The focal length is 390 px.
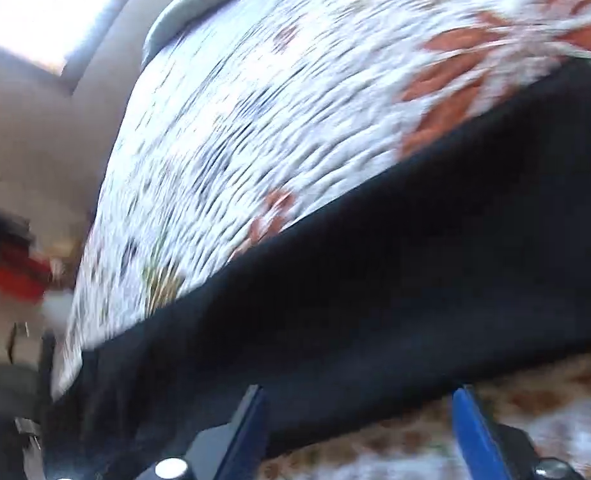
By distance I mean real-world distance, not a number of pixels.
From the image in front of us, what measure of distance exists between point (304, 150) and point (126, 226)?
43.6cm

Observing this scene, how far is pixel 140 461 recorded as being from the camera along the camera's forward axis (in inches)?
11.27

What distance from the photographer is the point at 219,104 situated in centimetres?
47.4

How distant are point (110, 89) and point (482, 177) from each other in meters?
2.381

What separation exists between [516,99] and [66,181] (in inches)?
111.32

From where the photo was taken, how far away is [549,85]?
0.128 m

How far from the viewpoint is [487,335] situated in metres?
0.123

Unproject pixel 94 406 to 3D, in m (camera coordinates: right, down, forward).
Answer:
(-0.251, 0.186, 0.400)

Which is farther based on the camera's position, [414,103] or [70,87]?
[70,87]

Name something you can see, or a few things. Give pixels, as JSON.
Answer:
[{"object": "dark chair", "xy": [2, 390]}]

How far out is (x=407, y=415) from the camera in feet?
0.448

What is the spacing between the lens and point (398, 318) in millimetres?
154

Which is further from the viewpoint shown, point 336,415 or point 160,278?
point 160,278

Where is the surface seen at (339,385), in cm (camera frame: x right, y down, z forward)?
(1.9, 6.4, 16.3)

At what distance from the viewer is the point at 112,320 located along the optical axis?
1.552 ft

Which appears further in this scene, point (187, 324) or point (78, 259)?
point (78, 259)

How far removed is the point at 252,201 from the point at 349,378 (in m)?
0.159

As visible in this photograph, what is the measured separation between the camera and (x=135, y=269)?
1.525 feet
